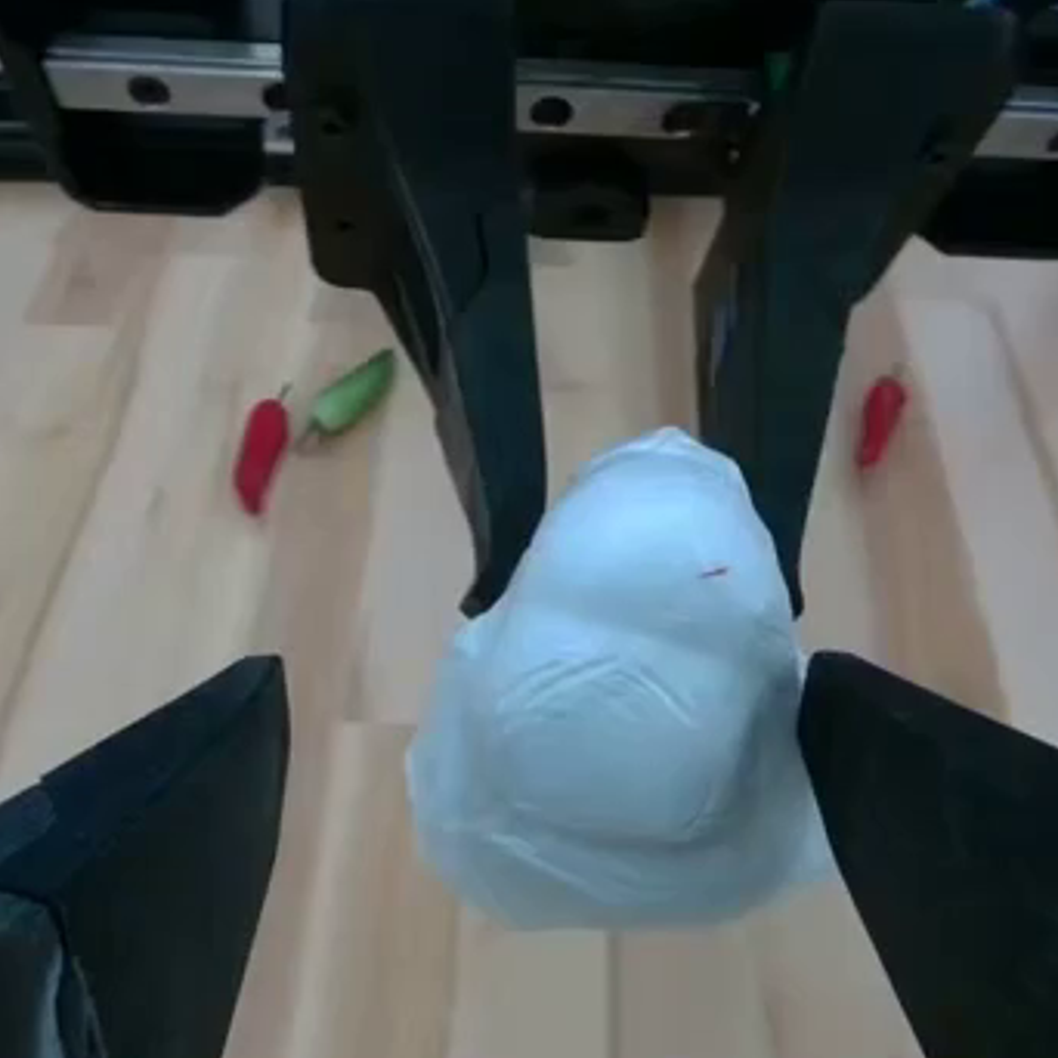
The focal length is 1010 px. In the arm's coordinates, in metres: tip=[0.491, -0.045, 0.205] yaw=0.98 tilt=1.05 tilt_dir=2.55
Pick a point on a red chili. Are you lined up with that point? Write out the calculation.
Red chili: at (267, 428)
Where the gripper would land if lowered straight down: (545, 708)
Offset right in the image ≈ -0.085 m
Offset up in the image ≈ 0.229 m
Image right, in the arm's axes = (cos(yaw), sin(yaw)) = (cos(0.98), sin(0.98)) = (0.557, 0.830)
Image up, in the arm's axes = (-sin(yaw), cos(yaw)) = (-0.830, 0.557)
Move = offset right × image right + offset up × image up = -0.085 × (0.557, 0.830) + 0.229 × (-0.830, 0.557) = (-0.237, 0.057) m
New position = tip + move = (0.491, -0.045) + (-0.237, 0.057) = (0.254, 0.012) m
Length of the move = √((-0.237)² + 0.057²) = 0.244 m
Lined up (within 0.02 m)? 0.244 ≥ 0.02, so no
